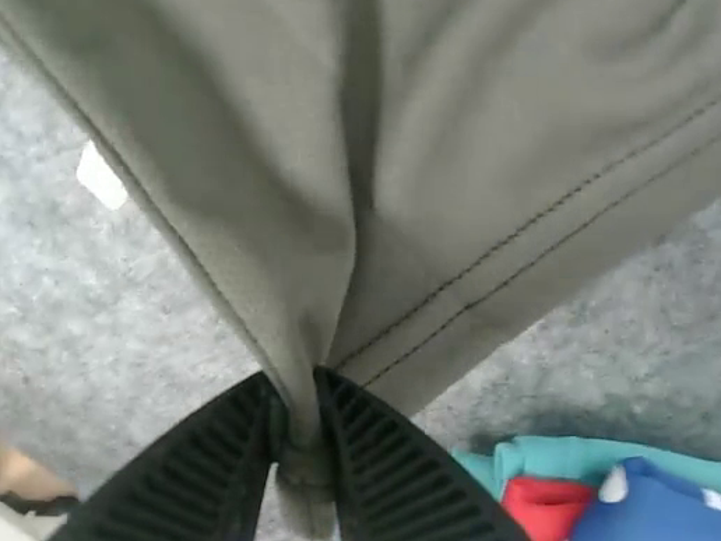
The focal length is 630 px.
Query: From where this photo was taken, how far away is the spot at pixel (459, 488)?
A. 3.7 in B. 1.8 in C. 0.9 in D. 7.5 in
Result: A
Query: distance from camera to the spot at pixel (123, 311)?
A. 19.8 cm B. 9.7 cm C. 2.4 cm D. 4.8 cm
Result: A
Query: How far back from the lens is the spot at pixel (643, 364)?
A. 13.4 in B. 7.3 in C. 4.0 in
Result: B
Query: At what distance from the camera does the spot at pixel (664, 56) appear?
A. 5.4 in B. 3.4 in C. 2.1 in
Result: A
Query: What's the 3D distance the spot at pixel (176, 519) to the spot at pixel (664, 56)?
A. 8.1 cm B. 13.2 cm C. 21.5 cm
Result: B
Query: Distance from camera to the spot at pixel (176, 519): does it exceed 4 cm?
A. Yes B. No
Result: A
